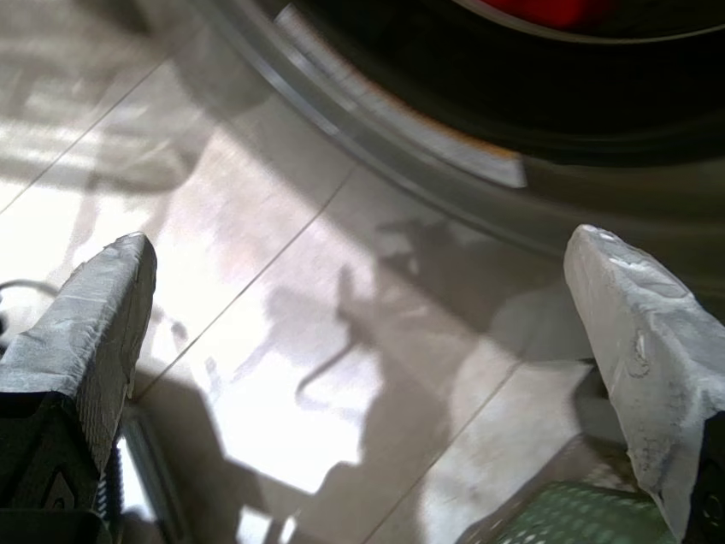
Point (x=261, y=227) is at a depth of 0.767 meters.
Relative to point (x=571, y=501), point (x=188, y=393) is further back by 0.116 meters.
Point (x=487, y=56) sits 0.418 meters from the camera.
